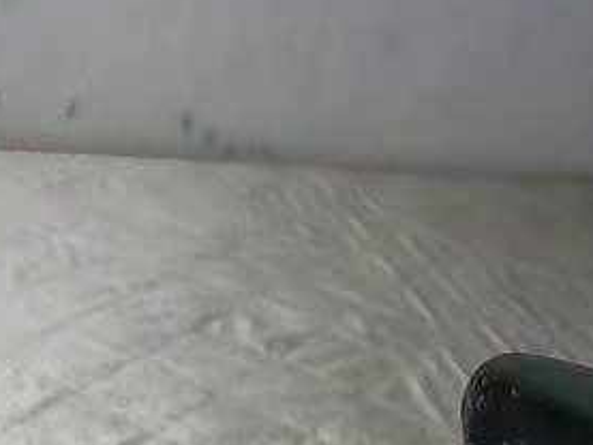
(1) distance from camera to point (x=435, y=311), in centimetres?
Solution: ~106.1 cm
(2) Quick one: point (x=463, y=321) or point (x=591, y=270), which is farther out from the camera?
Solution: Point (x=591, y=270)
(3) So is point (x=290, y=390) further from the camera than 50 cm, would you say?
Solution: Yes
(4) Depth estimate for point (x=11, y=191), please. Answer in centimetres.
Solution: ~119.2 cm
(5) Camera distance of point (x=345, y=272), in centimetres?
Solution: ~112.3 cm
(6) Give me the depth of point (x=365, y=416). Answer in centimetres.
Solution: ~83.3 cm
